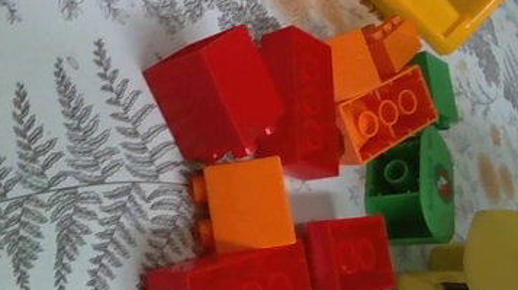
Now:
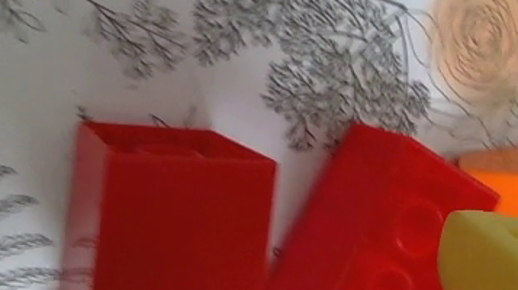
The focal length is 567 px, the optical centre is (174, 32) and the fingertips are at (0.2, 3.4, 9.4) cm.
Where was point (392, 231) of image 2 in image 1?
[303, 71]
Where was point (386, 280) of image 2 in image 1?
[309, 93]
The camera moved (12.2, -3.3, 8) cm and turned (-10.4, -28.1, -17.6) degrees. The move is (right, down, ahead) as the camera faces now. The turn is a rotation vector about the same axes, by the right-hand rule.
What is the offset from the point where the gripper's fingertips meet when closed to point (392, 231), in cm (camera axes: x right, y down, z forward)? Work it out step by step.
Match in image 1: (303, 71)
Lens distortion: small
Without the rotation = (303, 71) rotated by (10.4, 28.1, 17.6) degrees = (652, 63)
Parallax in x = 652 - 392 = 260 px
Pixels from centre = 652 - 174 = 478 px
Depth = (focal length * move right - pixels from centre * move ahead) / parallax = (567 * 12.2 - 478 * 8) / 260 = (6917.4 - 3824) / 260 = 3093.4 / 260 = 11.9 cm
Right of the camera = (x - centre x) * depth / focal length = (392 - 174) * 11.9 / 567 = 4.6 cm
Down from the camera = (y - centre y) * depth / focal length = (231 - 32) * 11.9 / 567 = 4.2 cm
From the fingertips = (right, down, depth) - fingertips = (4.6, 4.2, 11.9) - (0.2, 3.4, 9.4) = (4.4, 0.8, 2.5) cm
Between the fingers? no
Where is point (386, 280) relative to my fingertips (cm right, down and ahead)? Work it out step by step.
Match in image 1: (309, 93)
Lens distortion: small
Without the rotation = (309, 93) rotated by (10.4, 28.1, 17.6) degrees = (648, 91)
Parallax in x = 648 - 386 = 262 px
Pixels from centre = 648 - 174 = 474 px
Depth = (focal length * move right - pixels from centre * move ahead) / parallax = (567 * 12.2 - 474 * 8) / 262 = (6917.4 - 3792) / 262 = 3125.4 / 262 = 11.9 cm
Right of the camera = (x - centre x) * depth / focal length = (386 - 174) * 11.9 / 567 = 4.4 cm
Down from the camera = (y - centre y) * depth / focal length = (280 - 32) * 11.9 / 567 = 5.2 cm
From the fingertips = (right, down, depth) - fingertips = (4.4, 5.2, 11.9) - (0.2, 3.4, 9.4) = (4.2, 1.8, 2.5) cm
Between the fingers? no
